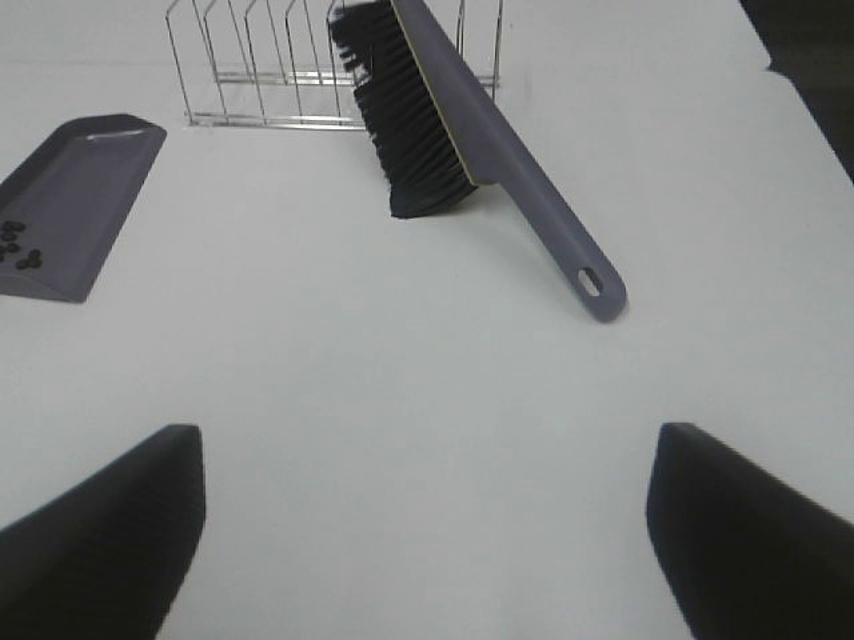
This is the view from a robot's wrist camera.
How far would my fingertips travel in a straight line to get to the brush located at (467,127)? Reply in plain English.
40 centimetres in a straight line.
